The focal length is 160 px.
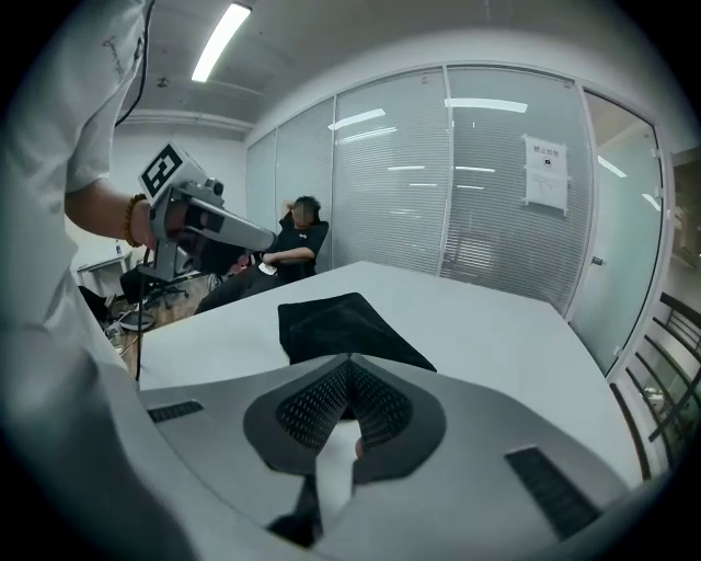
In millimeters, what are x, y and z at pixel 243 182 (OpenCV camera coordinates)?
(-2015, -1792, 2588)

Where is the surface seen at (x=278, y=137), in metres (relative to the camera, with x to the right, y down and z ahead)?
(-0.988, -1.929, 1.797)

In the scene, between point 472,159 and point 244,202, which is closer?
point 472,159

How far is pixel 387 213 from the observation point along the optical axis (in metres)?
1.293

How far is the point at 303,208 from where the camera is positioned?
1351mm

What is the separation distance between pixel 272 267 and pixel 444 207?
1302 mm

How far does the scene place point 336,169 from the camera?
1.448m

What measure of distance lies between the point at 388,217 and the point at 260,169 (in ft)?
7.583

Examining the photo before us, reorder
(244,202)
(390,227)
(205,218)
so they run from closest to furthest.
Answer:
(205,218) < (390,227) < (244,202)

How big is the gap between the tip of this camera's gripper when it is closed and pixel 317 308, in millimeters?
338

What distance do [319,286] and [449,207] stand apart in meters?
1.039

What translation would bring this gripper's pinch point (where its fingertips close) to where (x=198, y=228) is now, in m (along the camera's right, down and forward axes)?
(-0.150, -0.104, 0.027)

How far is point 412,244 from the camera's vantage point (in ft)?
4.074

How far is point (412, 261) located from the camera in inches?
50.20

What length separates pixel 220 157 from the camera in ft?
7.128

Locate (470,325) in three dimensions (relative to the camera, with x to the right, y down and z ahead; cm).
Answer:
(31.6, 12.9, 37.5)

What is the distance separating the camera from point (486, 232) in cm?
90.8

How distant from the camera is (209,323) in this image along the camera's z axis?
13.01 inches

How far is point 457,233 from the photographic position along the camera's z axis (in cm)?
102.7

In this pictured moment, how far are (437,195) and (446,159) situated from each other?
0.271 meters

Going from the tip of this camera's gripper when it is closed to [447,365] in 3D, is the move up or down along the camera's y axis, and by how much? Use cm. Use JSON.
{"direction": "down", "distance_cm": 11.1}

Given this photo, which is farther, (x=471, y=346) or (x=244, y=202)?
(x=244, y=202)

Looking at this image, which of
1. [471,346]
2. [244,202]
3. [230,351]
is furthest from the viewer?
[244,202]

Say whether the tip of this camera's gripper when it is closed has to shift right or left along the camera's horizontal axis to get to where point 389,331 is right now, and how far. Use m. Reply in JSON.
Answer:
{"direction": "right", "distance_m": 0.093}

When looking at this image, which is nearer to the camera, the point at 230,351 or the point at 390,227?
the point at 230,351

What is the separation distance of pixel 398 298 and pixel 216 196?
516 mm

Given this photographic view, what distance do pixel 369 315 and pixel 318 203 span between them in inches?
49.78
